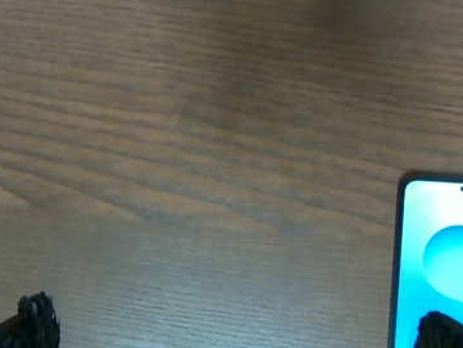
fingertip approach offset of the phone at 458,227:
0.150 meters
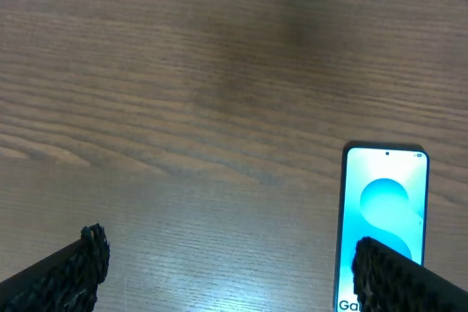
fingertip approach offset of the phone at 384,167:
0.155 meters
